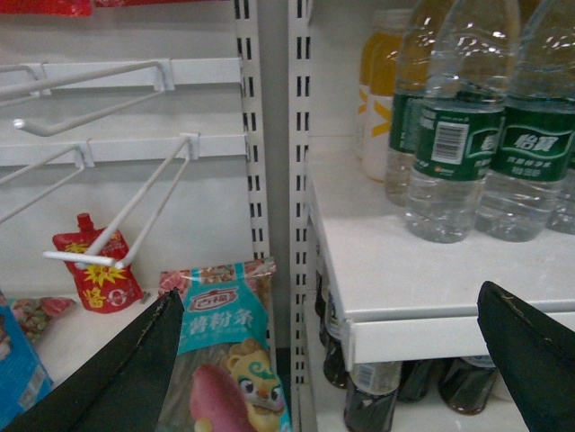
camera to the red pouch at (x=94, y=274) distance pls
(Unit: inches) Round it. About 22 in
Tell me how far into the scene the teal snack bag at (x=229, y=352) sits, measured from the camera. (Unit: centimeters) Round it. About 46 cm
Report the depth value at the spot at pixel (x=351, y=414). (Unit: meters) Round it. About 0.46 m
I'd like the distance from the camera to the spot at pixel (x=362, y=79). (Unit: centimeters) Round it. About 46 cm
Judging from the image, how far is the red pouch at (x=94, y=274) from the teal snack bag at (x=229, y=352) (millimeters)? About 266 mm
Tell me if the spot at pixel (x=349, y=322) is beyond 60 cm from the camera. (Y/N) N
